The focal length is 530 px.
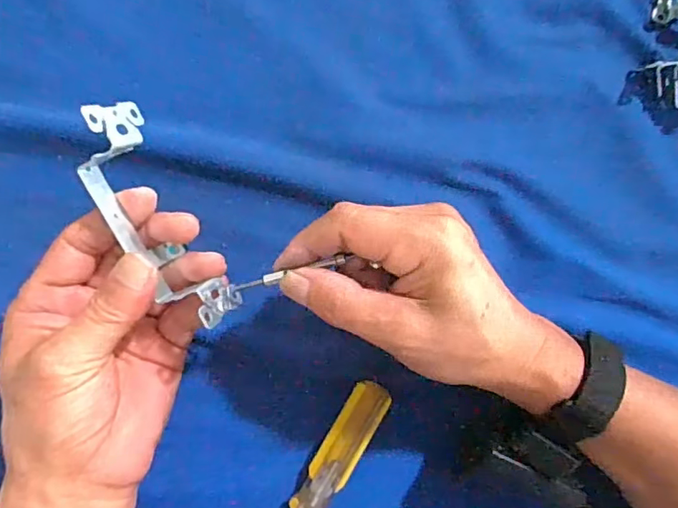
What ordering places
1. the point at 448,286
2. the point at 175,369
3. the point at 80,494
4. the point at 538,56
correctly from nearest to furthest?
the point at 448,286 → the point at 80,494 → the point at 175,369 → the point at 538,56

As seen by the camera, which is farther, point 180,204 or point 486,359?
point 180,204

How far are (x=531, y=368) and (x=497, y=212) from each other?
116mm

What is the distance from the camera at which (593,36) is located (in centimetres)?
33.2

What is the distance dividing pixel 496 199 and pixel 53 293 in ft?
0.814

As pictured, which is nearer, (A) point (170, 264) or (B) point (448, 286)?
(B) point (448, 286)

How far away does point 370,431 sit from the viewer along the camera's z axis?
11.72 inches

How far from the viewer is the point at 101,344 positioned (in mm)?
249

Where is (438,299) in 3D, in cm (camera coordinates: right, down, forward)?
(4.5, 2.0, 22.9)

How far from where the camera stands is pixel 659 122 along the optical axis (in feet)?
1.085

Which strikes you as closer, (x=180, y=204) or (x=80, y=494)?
(x=80, y=494)

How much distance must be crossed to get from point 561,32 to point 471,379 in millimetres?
238

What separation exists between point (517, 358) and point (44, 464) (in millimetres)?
221

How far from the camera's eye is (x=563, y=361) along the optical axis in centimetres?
24.9

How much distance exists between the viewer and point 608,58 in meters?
0.329

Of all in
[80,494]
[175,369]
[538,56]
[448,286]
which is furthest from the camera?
[538,56]

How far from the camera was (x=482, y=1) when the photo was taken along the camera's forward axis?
33.9 cm

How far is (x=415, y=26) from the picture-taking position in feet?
1.118

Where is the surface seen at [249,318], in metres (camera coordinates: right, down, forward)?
(-0.051, 0.039, 0.318)

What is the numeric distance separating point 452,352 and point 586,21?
0.245 metres

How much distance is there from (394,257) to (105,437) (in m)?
0.163

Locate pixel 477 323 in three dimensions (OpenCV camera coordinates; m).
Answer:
(0.063, 0.032, 0.232)

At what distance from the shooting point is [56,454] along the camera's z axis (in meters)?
0.245
